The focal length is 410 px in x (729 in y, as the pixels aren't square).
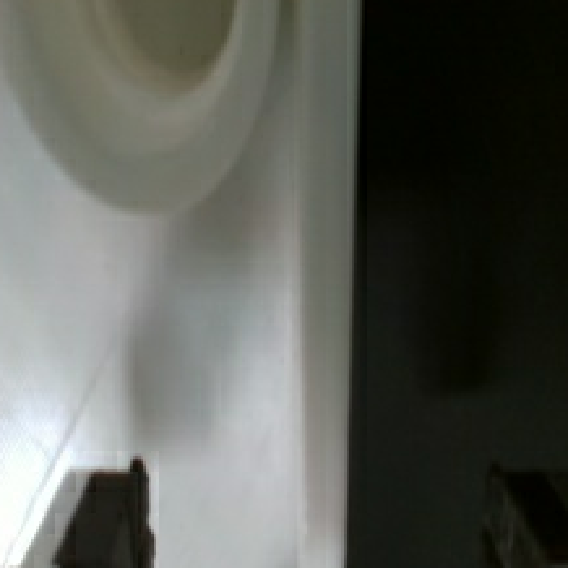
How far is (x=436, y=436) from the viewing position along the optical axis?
0.353 ft

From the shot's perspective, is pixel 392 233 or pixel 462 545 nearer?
pixel 392 233

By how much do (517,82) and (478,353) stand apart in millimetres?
37

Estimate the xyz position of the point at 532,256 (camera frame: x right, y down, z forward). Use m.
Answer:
(0.058, -0.004, 0.096)

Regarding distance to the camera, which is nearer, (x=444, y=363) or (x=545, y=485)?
(x=545, y=485)

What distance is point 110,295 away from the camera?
98 millimetres

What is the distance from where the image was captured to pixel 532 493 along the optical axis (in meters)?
0.076

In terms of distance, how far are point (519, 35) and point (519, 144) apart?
1.3 cm

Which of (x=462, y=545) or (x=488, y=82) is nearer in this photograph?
(x=488, y=82)

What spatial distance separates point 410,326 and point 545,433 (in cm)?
4.2

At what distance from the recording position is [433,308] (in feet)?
0.324

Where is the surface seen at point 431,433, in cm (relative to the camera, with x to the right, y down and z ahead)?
(3.8, 2.2, 10.7)

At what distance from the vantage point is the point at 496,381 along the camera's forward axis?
0.104 metres

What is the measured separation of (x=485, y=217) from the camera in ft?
0.307

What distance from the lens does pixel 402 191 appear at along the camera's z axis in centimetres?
9.2

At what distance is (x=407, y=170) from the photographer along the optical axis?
0.298 feet

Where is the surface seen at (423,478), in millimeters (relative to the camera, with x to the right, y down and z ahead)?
(37, 29, 111)

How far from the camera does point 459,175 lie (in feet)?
0.299

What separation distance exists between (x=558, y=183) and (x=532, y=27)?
0.021 metres

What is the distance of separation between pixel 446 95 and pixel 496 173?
16 mm
